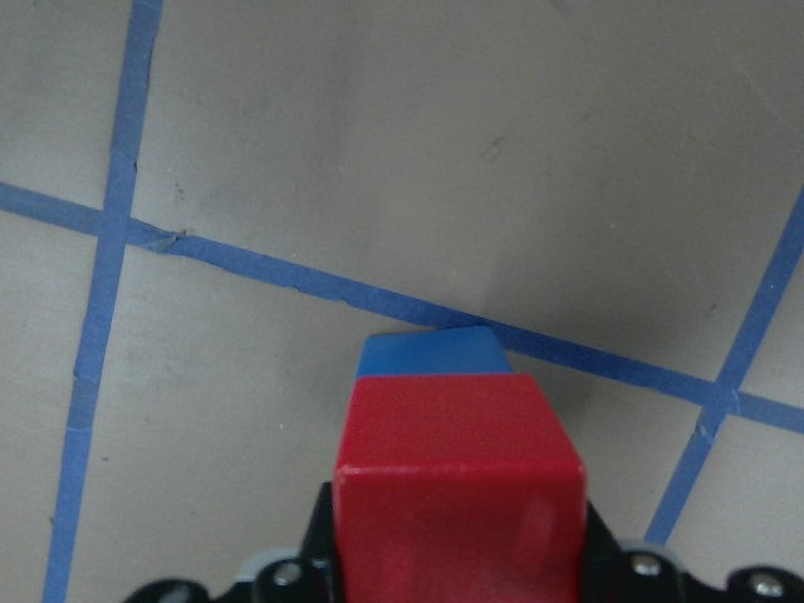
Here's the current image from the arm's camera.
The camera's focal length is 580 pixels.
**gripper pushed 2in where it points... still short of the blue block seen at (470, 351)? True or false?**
False

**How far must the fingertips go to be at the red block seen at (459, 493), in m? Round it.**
0.05

